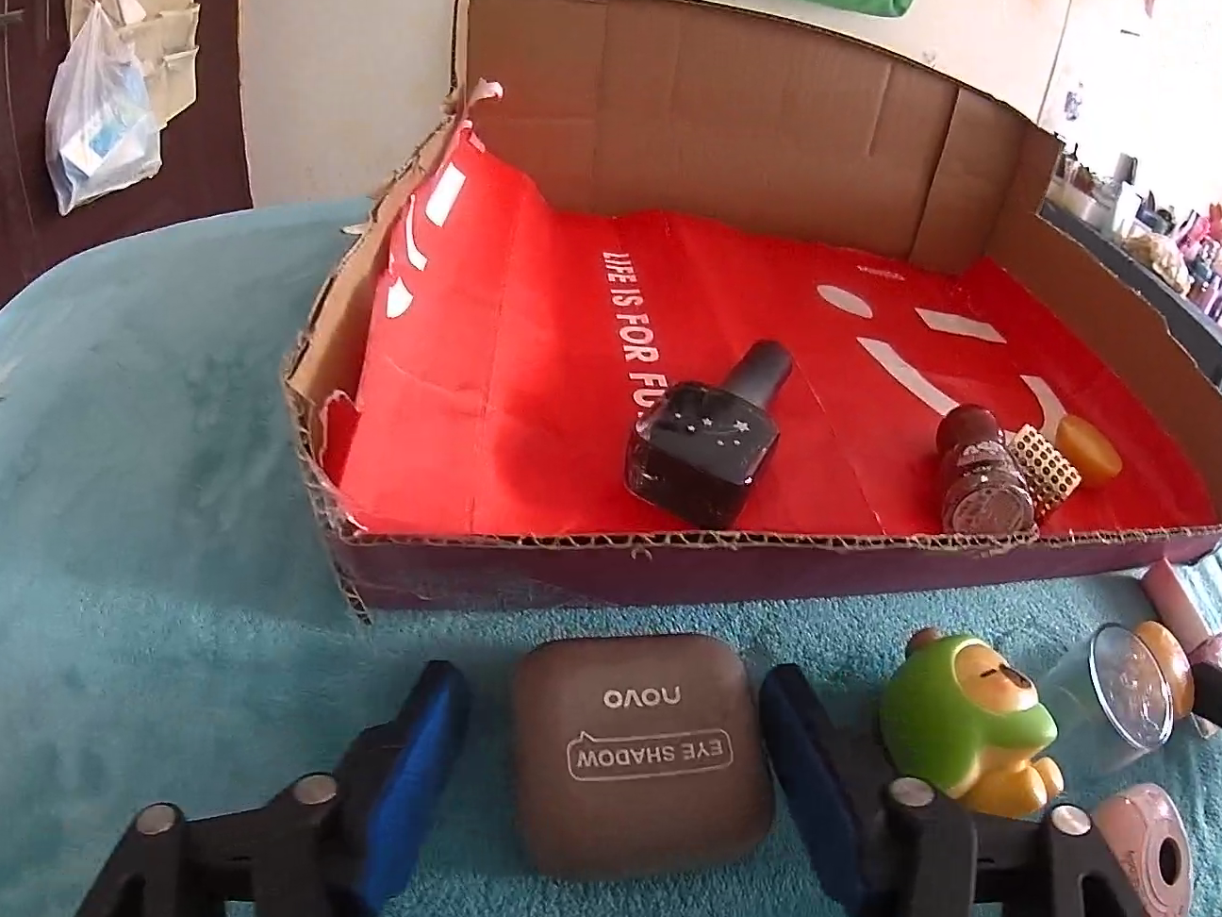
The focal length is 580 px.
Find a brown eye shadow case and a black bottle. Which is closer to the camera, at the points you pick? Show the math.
Brown eye shadow case: at (644, 759), depth ≈ 9.7 cm
Black bottle: at (702, 453), depth ≈ 14.4 cm
Compare the depths: 9.7 < 14.4
Closer to the camera: brown eye shadow case
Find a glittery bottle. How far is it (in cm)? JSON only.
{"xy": [988, 481], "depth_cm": 14.6}
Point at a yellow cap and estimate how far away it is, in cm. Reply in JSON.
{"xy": [1089, 450], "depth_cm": 18.5}
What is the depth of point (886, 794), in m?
0.074
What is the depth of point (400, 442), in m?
0.127
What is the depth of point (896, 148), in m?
0.265
